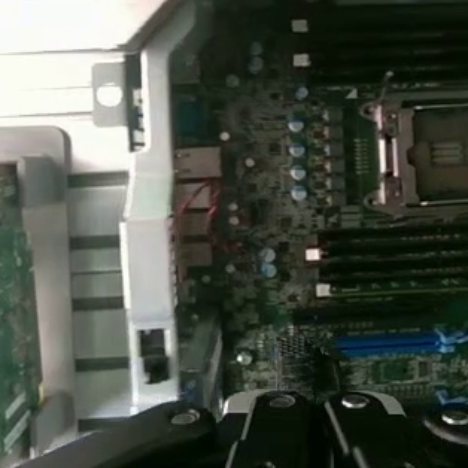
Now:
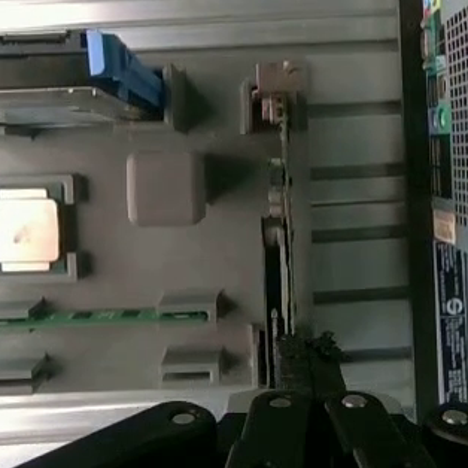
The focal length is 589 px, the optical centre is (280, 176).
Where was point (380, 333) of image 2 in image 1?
hidden
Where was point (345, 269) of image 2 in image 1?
[107, 337]
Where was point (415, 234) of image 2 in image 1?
hidden
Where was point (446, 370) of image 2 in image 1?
hidden
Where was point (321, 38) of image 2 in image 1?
[81, 107]
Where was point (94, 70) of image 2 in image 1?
out of view
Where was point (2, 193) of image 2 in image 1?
out of view
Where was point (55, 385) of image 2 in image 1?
out of view
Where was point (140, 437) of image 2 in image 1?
on the gripper
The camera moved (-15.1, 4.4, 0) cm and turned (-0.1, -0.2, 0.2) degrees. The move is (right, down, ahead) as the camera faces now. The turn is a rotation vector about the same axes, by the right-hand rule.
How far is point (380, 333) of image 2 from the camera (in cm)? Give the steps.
In image 1: hidden, so can't triangulate
Depth by eye ≈ 37.8 cm
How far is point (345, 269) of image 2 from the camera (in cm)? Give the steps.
In image 1: (107, 337)
Lens distortion: small
With the camera's turn undone = (107, 337) rotated by (0.1, 0.2, -0.2) degrees = (110, 336)
Shift in x = 110 − 345 = -235 px
Pixels from centre = 110 − 280 = -170 px
Depth = (focal length × move right − pixels from centre × move ahead) / shift = (589 × (-15.1) − (-170) × 0) / (-235) = (-8893.9 − 0) / (-235) = -8893.9 / (-235) = 37.8 cm
